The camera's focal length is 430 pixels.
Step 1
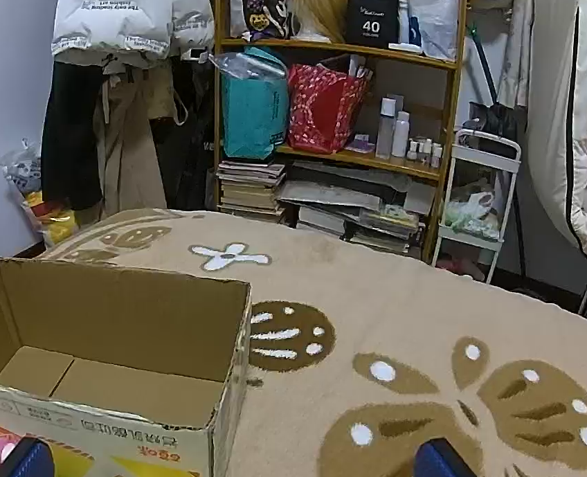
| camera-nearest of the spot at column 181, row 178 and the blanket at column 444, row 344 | the blanket at column 444, row 344 |
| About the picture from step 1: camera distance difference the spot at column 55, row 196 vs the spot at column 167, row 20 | 8.3 in |
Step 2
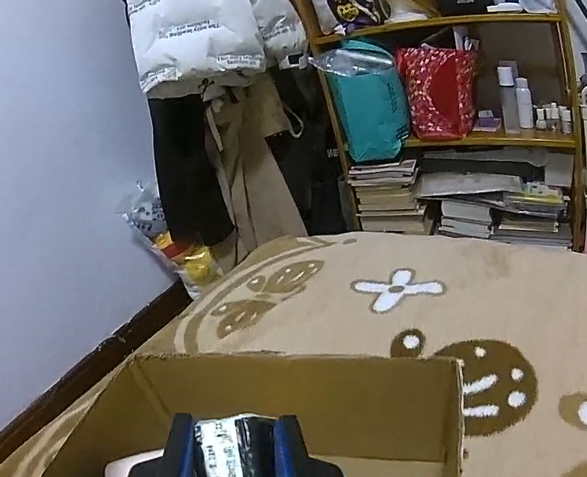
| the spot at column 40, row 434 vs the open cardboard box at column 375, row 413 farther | the spot at column 40, row 434 |
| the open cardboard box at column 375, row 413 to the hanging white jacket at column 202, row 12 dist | 35.6 in |
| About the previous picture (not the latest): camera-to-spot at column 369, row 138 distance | 52.5 in |
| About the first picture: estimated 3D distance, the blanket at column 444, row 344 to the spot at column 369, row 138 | 38.8 in |
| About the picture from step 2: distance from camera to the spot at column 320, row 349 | 16.8 in |
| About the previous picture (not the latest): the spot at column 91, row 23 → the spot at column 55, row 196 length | 22.0 in |
